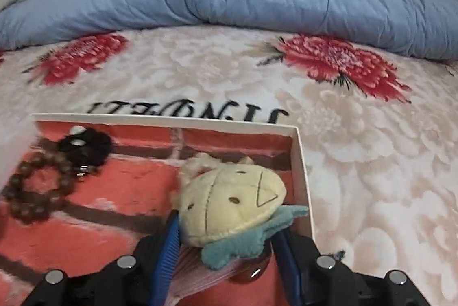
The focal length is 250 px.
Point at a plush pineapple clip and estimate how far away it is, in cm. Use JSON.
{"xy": [232, 208], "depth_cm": 10.2}
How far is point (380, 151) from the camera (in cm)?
24.4
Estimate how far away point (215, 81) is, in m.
0.357
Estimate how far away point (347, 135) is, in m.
0.266
